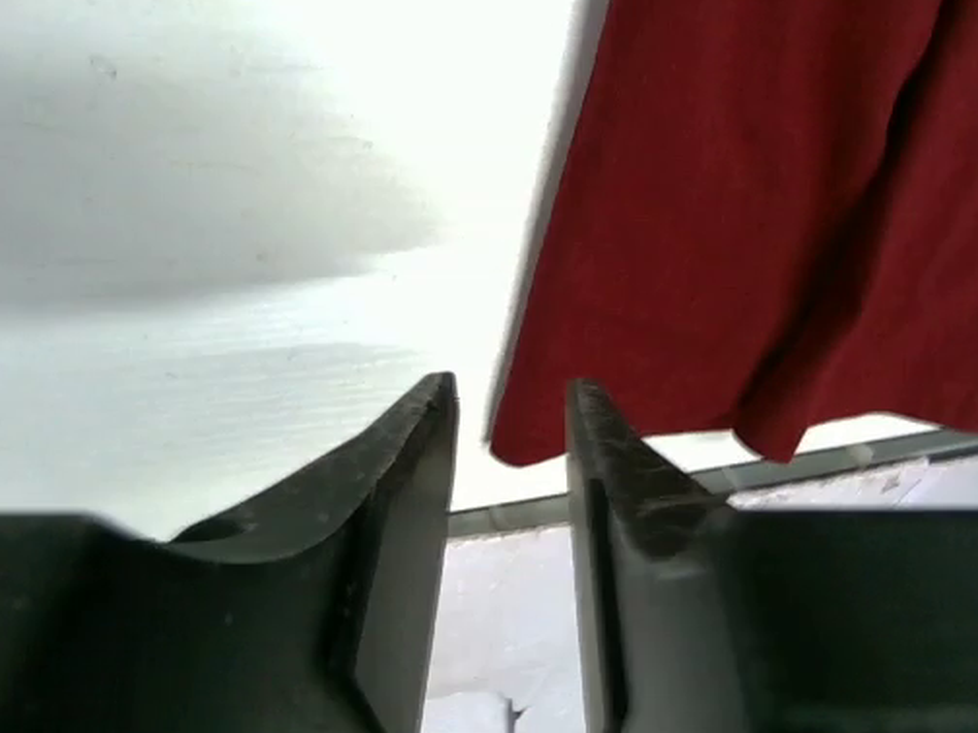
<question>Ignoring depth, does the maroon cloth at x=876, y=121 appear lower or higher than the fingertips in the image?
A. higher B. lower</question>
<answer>A</answer>
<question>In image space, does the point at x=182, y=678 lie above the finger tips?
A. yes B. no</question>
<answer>B</answer>
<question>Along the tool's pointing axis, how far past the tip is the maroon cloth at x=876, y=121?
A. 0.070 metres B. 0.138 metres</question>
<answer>A</answer>
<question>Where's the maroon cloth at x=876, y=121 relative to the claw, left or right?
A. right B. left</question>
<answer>A</answer>
